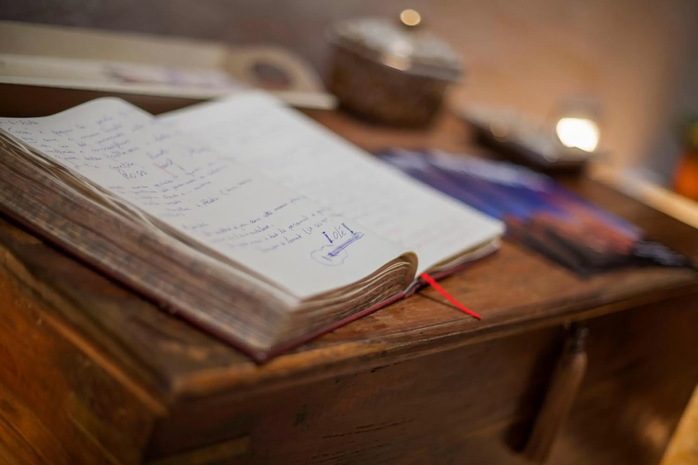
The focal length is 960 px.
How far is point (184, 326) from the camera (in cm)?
47.9
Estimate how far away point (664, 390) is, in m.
0.814
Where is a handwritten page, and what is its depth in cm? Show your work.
Pixel: (336, 176)
Endpoints: (166, 114), (481, 242)
Size in pixels = sqrt((481 - 166)^2 + (242 - 114)^2) = 340 px
Real size: about 23.0 cm
Distance = focal length * real size / size in pixels = 960 * 23.0 / 340 = 64.9 cm
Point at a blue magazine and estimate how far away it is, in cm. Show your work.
Pixel: (537, 211)
Endpoints: (380, 153), (684, 265)
Size in pixels = sqrt((684 - 380)^2 + (265 - 153)^2) = 324 px
Real size: about 25.7 cm
Distance = focal length * real size / size in pixels = 960 * 25.7 / 324 = 76.1 cm
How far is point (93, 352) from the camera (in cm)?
47.8
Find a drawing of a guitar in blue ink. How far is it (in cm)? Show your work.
Pixel: (336, 248)
Endpoints: (317, 261), (361, 232)
Size in pixels = sqrt((361 - 317)^2 + (261 - 232)^2) = 53 px
Real size: about 2.8 cm
Distance = focal length * real size / size in pixels = 960 * 2.8 / 53 = 50.7 cm
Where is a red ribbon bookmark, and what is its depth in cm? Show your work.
Pixel: (448, 295)
Endpoints: (421, 274), (481, 318)
Size in pixels = sqrt((481 - 421)^2 + (318 - 274)^2) = 74 px
Real size: about 4.5 cm
Distance = focal length * real size / size in pixels = 960 * 4.5 / 74 = 58.4 cm
